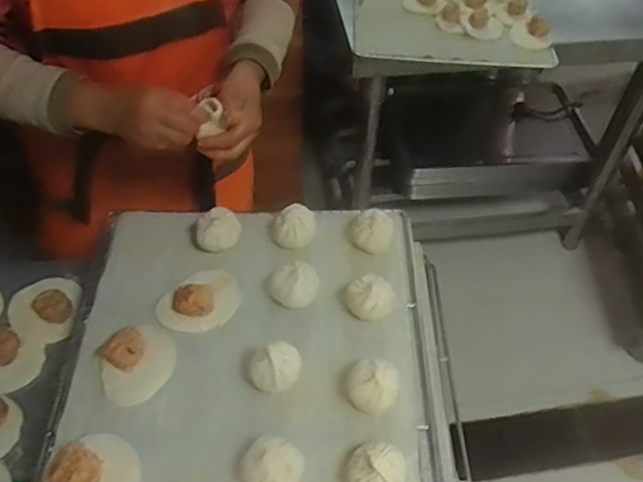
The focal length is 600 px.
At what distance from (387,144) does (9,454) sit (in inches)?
56.89

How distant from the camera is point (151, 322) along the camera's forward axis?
27.78 inches

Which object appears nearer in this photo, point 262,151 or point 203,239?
point 203,239

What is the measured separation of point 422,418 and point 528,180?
125.6 centimetres

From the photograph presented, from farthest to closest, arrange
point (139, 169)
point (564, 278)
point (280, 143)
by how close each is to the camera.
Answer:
point (280, 143) > point (564, 278) > point (139, 169)

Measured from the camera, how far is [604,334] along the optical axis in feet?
5.256

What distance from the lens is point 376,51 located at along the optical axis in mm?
1143

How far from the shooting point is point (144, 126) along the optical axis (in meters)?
0.711

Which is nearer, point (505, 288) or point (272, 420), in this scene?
point (272, 420)

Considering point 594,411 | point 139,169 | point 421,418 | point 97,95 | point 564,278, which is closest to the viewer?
point 421,418

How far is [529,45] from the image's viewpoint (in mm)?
1162

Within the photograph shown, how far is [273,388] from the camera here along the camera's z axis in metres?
0.634

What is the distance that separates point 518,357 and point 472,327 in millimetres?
145

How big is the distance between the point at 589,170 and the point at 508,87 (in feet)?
1.278

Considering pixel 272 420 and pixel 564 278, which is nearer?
pixel 272 420

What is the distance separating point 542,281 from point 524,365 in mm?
261

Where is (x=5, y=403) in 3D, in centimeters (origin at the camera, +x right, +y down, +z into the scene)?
(-35.9, 18.4, 70.0)

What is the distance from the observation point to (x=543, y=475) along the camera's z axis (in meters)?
1.411

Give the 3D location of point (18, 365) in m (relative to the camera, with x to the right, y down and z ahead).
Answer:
(-0.374, 0.155, 0.761)

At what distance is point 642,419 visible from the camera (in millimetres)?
1467

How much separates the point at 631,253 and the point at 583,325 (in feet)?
0.893

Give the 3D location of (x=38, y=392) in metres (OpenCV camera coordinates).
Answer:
(-0.335, 0.180, 0.727)

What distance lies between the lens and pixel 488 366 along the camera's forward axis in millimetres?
1554
